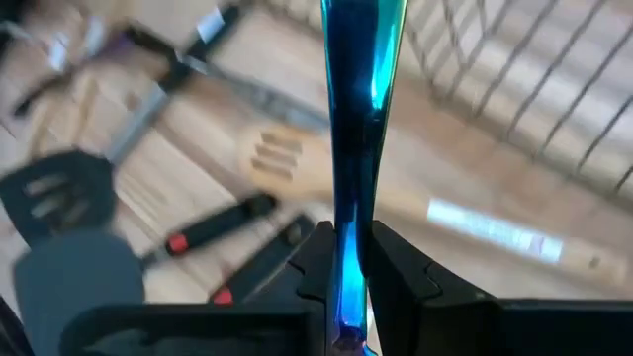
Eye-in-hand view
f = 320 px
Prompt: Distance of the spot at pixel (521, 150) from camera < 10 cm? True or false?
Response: false

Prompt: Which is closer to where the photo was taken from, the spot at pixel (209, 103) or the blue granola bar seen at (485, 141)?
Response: not in view

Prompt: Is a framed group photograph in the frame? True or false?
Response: false

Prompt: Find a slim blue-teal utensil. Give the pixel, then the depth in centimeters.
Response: (357, 138), 7.9 cm

